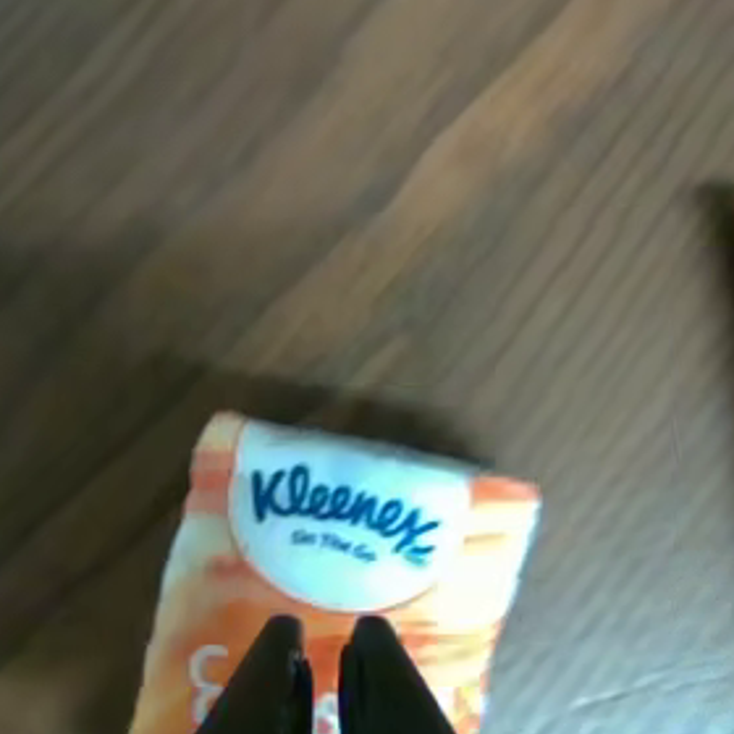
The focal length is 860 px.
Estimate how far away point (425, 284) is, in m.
0.161
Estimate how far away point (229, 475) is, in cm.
12.7
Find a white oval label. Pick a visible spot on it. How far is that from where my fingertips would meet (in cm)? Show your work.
Where the fingertips would meet: pixel (310, 663), depth ≈ 9.5 cm
White oval label: pixel (352, 541), depth ≈ 12.2 cm
Ahead = object depth - fingertip depth = 12.2 - 9.5 = 2.7 cm
Right of the fingertips ≈ 0.6 cm
Down from the fingertips ≈ -0.8 cm
Straight-line distance = sqrt(ahead^2 + right^2 + down^2) = sqrt(2.7^2 + 0.6^2 + (-0.8)^2) = 2.9 cm
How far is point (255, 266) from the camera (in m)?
0.164
